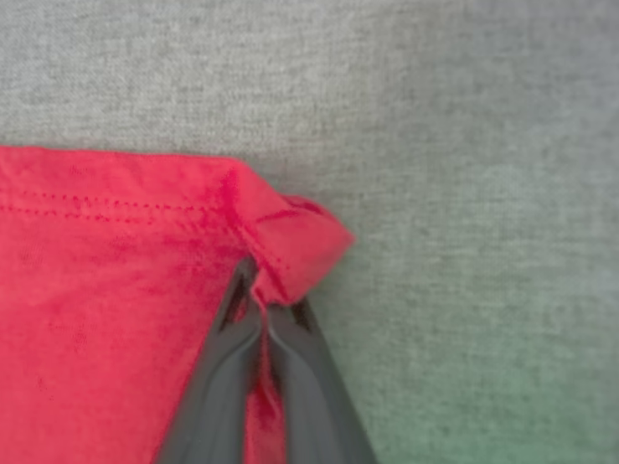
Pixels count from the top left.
- the spot at pixel <397, 201> distance from lens: 9.7 centimetres
- depth reading for the spot at pixel <116, 270>: 9.9 centimetres
- the spot at pixel <373, 322> range from camera: 9.6 centimetres
- the spot at pixel <42, 399> range from camera: 9.5 centimetres
- sensor-to-spot at pixel <127, 79> distance: 10.6 centimetres
- the spot at pixel <176, 273> range from camera: 9.9 centimetres
